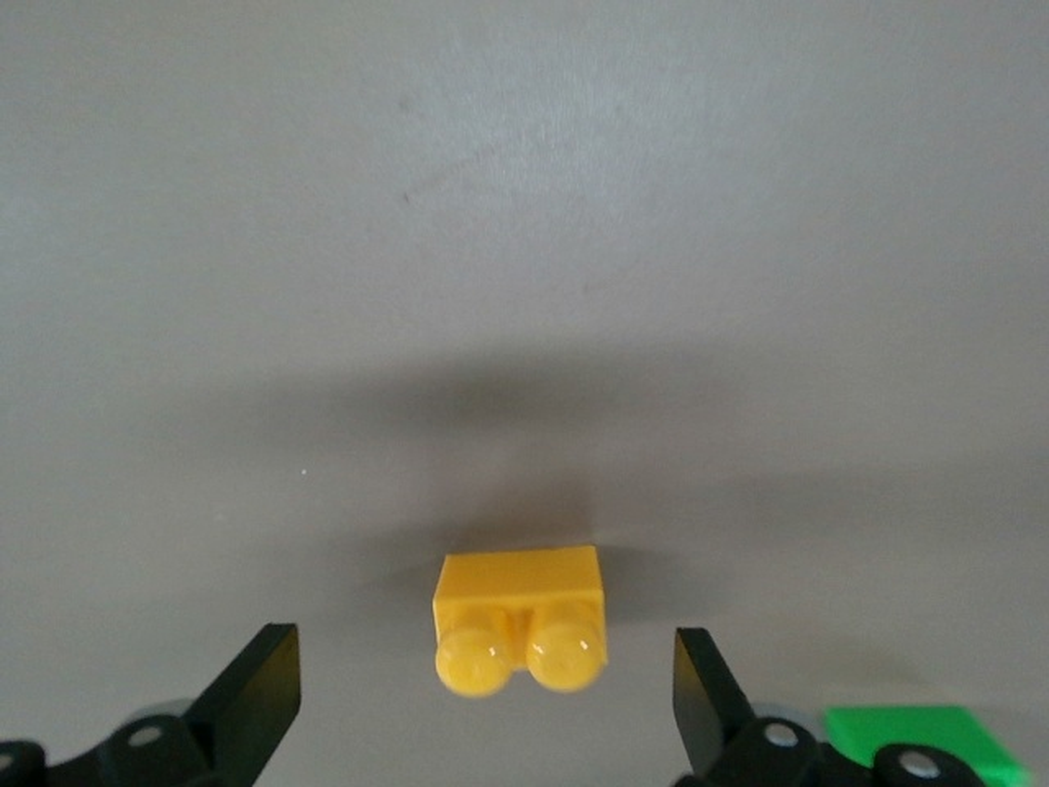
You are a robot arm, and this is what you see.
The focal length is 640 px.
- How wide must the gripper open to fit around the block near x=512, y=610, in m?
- Roughly 0.061 metres.
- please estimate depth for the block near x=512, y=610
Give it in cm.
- Roughly 22.7 centimetres.
